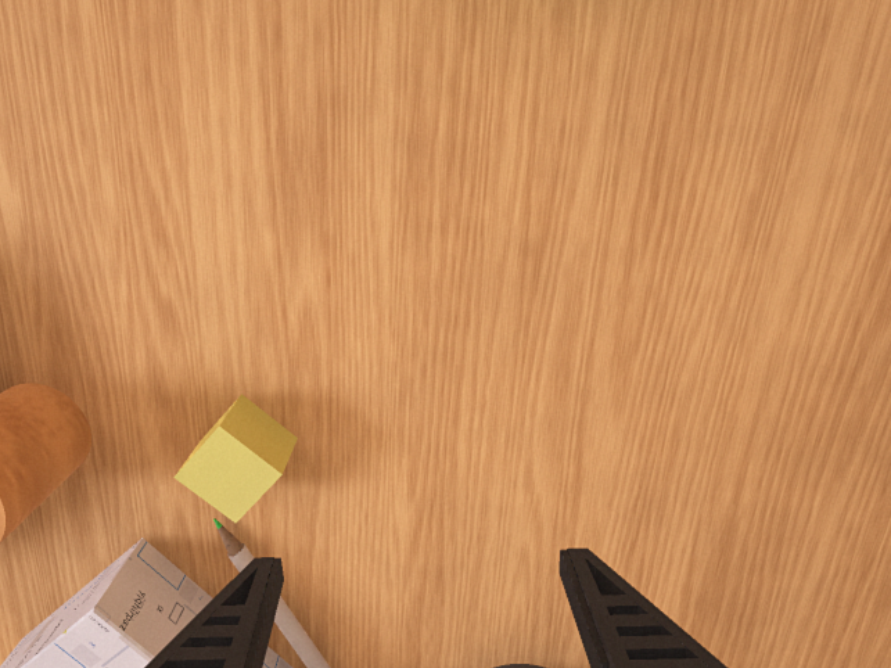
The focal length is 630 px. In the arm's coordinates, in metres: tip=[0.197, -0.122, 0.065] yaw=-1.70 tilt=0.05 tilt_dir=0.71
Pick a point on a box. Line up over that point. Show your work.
Box: pixel (115, 647)
Spot straight below the gripper: (423, 416)
Gap right in the picture ≈ -0.103 m
Gap up in the picture ≈ -0.064 m
Picture right, in the arm's axes = (cos(yaw), sin(yaw)) = (cos(-1.70), sin(-1.70)) = (-0.129, -0.992)
Picture up, in the arm's axes = (-sin(yaw), cos(yaw)) = (0.992, -0.129)
Move = gap right × picture right + gap up × picture up = -0.103 × (-0.129, -0.992) + (-0.064) × (0.992, -0.129) = (-0.050, 0.110) m
Target = tip + move = (0.197, -0.122) + (-0.050, 0.110) = (0.147, -0.012) m
Distance to move = √((-0.050)² + 0.110²) = 0.121 m
Lined up already (within 0.02 m)? 0.121 ≥ 0.02, so no
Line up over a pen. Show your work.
Pen: pixel (301, 642)
Spot straight below the gripper: (423, 416)
Gap right in the picture ≈ -0.051 m
Gap up in the picture ≈ -0.092 m
Picture right, in the arm's axes = (cos(yaw), sin(yaw)) = (cos(-1.70), sin(-1.70)) = (-0.129, -0.992)
Picture up, in the arm's axes = (-sin(yaw), cos(yaw)) = (0.992, -0.129)
Move = gap right × picture right + gap up × picture up = -0.051 × (-0.129, -0.992) + (-0.092) × (0.992, -0.129) = (-0.085, 0.062) m
Target = tip + move = (0.197, -0.122) + (-0.085, 0.062) = (0.112, -0.060) m
Distance to move = √((-0.085)² + 0.062²) = 0.105 m
Lined up already (within 0.02 m)? 0.105 ≥ 0.02, so no
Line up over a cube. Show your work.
Cube: pixel (237, 459)
Spot straight below the gripper: (423, 416)
Gap right in the picture ≈ -0.058 m
Gap up in the picture ≈ -0.003 m
Picture right, in the arm's axes = (cos(yaw), sin(yaw)) = (cos(-1.70), sin(-1.70)) = (-0.129, -0.992)
Picture up, in the arm's axes = (-sin(yaw), cos(yaw)) = (0.992, -0.129)
Move = gap right × picture right + gap up × picture up = -0.058 × (-0.129, -0.992) + (-0.003) × (0.992, -0.129) = (0.005, 0.058) m
Target = tip + move = (0.197, -0.122) + (0.005, 0.058) = (0.202, -0.064) m
Distance to move = √(0.005² + 0.058²) = 0.058 m
Lined up already (within 0.02 m)? 0.058 ≥ 0.02, so no
